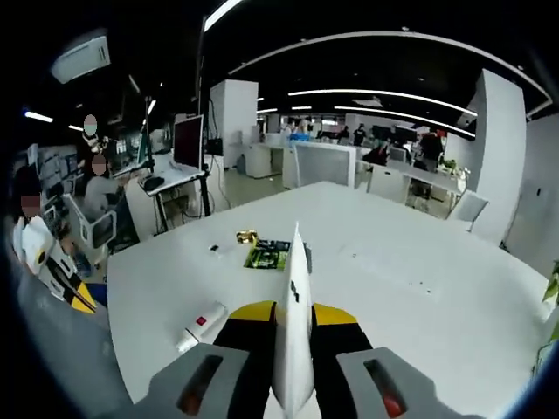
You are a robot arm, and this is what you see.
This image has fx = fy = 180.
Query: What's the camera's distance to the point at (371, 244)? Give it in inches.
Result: 20.2 in.
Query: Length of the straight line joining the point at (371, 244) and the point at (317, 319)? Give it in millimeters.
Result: 483 mm.
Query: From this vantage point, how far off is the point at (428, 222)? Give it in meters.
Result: 0.673 m.
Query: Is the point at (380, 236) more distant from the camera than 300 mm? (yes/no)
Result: Yes.
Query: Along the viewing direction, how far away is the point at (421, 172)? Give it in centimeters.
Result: 233.0 cm.
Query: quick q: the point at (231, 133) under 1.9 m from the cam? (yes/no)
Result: No.
